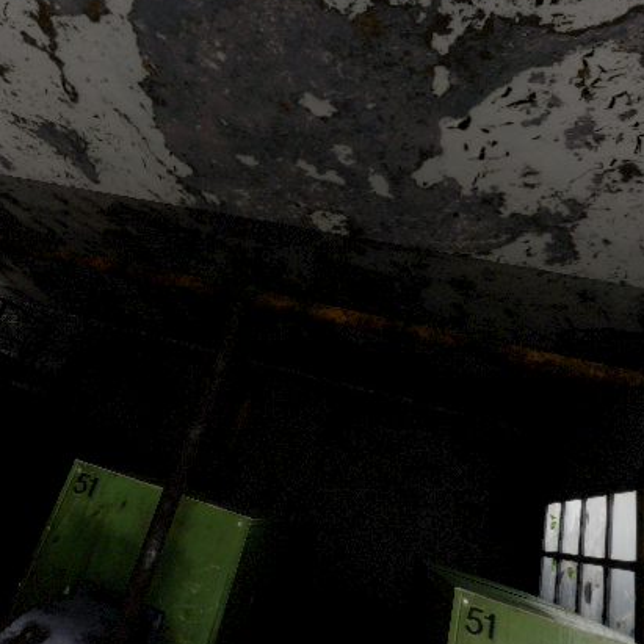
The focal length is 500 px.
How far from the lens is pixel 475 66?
412 cm

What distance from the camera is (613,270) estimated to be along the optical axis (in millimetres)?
6404

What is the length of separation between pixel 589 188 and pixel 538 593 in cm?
1070

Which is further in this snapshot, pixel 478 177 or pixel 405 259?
pixel 405 259

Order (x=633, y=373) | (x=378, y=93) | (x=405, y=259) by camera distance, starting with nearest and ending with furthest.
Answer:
(x=633, y=373) → (x=378, y=93) → (x=405, y=259)

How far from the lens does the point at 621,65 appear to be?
381 cm

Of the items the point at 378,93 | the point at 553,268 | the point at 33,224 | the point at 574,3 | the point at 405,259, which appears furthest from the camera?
the point at 33,224

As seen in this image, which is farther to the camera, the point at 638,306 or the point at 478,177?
the point at 638,306

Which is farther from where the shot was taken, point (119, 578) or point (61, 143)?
point (61, 143)

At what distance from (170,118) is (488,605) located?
236 inches

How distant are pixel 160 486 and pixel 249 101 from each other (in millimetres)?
4208

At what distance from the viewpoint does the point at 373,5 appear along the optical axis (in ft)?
12.5

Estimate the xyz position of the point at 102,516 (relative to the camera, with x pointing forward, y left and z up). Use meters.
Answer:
(5.16, 2.22, -1.93)

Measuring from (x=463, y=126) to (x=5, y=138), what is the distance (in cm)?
681

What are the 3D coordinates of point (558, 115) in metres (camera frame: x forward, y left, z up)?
(4.39, -2.09, 1.85)

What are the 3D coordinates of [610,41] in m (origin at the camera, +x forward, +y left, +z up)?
(3.65, -2.14, 2.10)

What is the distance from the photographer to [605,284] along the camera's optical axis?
22.2 feet

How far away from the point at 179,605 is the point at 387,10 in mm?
5497

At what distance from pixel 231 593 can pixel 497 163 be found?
4.93 meters

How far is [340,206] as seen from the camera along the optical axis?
261 inches

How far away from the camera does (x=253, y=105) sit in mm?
5244

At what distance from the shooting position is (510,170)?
519 cm

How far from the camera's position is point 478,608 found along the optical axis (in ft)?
15.1
